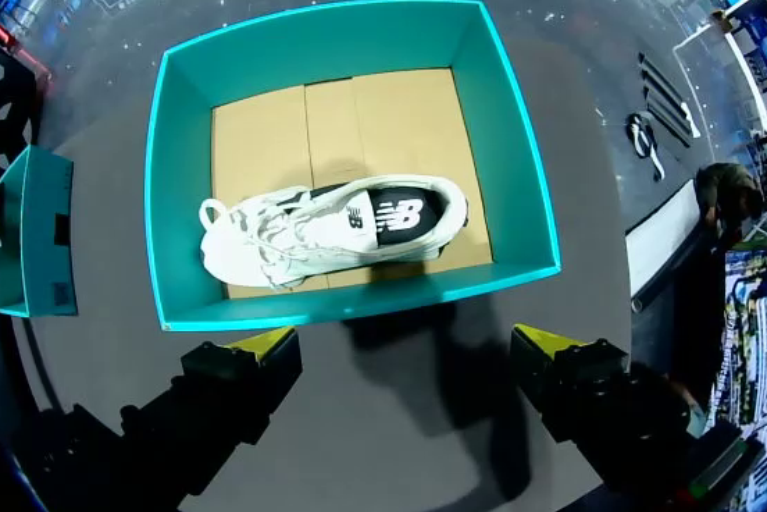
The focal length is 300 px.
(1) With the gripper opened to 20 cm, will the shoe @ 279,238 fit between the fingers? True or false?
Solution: True
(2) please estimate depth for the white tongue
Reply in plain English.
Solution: I'd estimate 25.8 cm.
